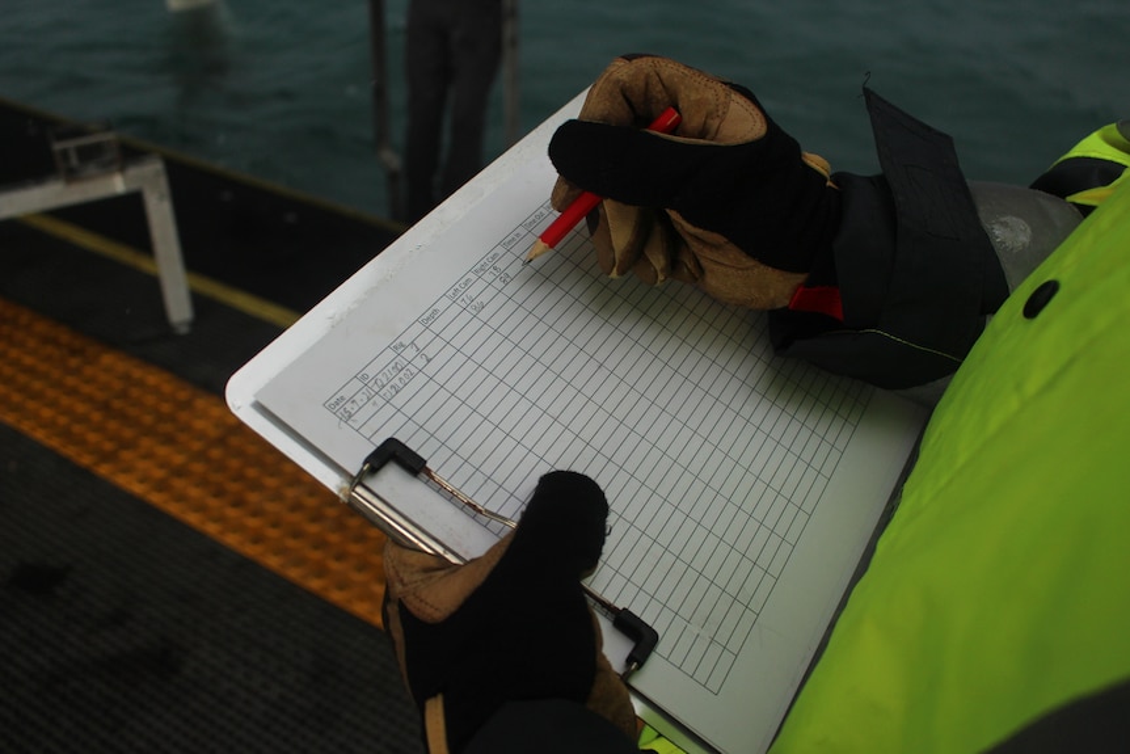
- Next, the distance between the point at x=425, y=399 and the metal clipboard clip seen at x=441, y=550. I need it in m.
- 0.061 m
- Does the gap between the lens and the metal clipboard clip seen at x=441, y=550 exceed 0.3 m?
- yes
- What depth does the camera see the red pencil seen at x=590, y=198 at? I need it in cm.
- 42.0 cm
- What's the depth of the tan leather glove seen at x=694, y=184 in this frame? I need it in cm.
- 38.6 cm
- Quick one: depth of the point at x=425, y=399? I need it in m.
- 0.383 m
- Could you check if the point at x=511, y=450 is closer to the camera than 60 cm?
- yes
